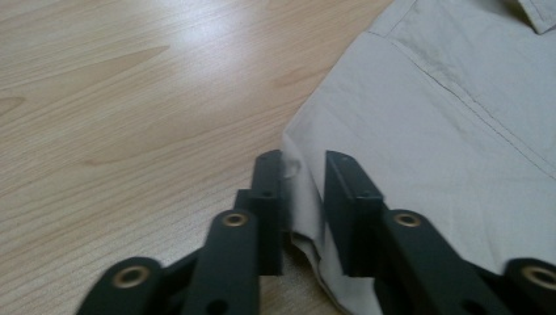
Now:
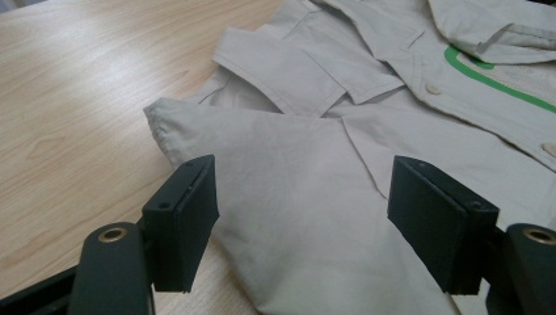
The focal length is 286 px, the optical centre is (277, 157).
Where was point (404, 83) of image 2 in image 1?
out of view
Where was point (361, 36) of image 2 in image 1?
out of view
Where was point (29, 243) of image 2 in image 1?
[290, 74]
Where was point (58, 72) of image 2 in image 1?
out of view
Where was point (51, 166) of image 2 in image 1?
[289, 18]
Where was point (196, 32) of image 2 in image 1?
out of view
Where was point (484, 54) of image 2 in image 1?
out of view
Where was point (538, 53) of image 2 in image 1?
out of view
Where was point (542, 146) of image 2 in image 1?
out of view
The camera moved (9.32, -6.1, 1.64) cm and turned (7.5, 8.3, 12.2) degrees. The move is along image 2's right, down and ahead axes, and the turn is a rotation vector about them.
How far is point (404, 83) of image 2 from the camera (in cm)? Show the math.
Match in image 1: out of view, so can't triangulate
Depth ≈ 19.7 cm
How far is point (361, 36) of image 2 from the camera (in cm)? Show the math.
Match in image 1: out of view, so can't triangulate
Depth ≈ 24.1 cm
